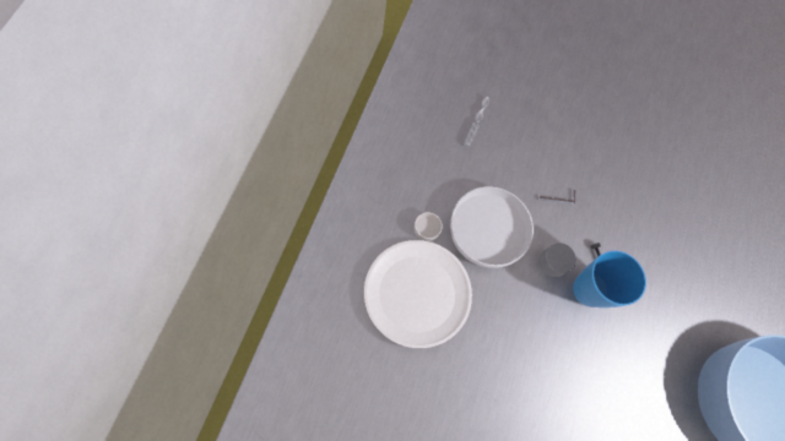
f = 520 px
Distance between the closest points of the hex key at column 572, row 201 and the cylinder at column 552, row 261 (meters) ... 0.07
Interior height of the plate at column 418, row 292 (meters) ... 0.01
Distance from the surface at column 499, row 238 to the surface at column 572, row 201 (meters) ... 0.13
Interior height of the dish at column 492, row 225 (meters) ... 0.02
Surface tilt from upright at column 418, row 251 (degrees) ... 68
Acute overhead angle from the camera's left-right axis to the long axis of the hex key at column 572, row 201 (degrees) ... 6
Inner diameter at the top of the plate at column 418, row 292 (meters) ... 0.15
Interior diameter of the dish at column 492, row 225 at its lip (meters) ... 0.12
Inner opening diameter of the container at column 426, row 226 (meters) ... 0.04
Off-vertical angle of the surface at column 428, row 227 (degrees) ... 90
